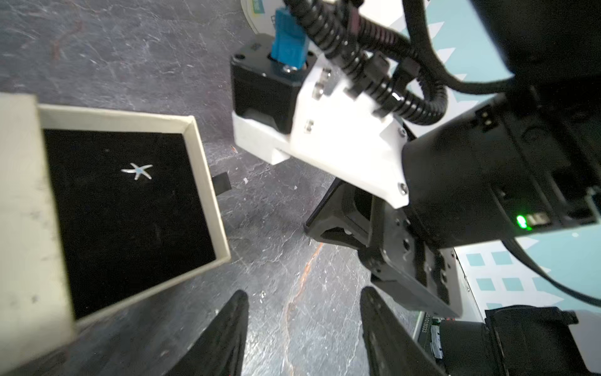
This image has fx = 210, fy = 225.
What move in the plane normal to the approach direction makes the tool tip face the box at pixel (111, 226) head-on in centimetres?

8.0cm left and 3.3cm up

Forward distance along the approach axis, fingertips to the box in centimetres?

0.8cm

